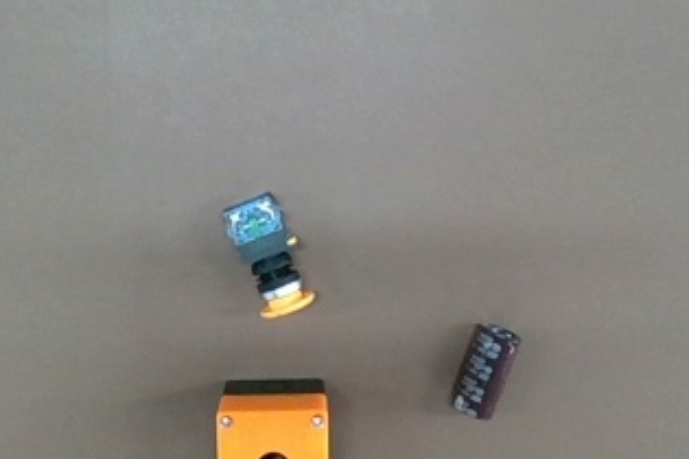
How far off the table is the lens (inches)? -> It's 22.5 in up.
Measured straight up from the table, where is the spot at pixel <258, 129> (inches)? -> Its height is 0.0 in.
